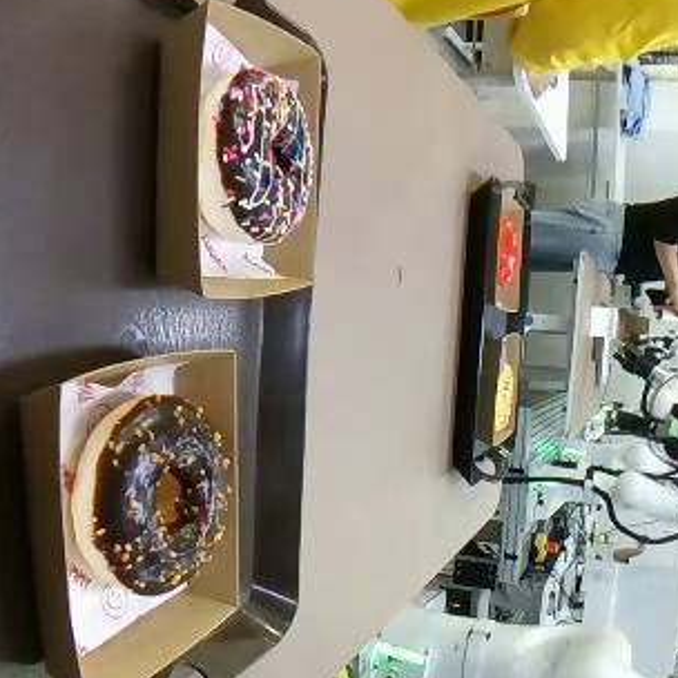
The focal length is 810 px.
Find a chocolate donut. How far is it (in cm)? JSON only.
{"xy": [157, 440], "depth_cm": 34.1}
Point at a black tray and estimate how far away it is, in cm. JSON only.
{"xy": [52, 295], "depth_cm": 31.1}
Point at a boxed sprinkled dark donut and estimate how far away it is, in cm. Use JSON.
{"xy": [241, 83], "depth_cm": 37.7}
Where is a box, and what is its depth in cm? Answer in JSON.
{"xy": [101, 674], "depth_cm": 32.8}
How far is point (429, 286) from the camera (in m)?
0.822
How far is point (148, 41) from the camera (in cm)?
34.1
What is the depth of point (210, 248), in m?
0.410
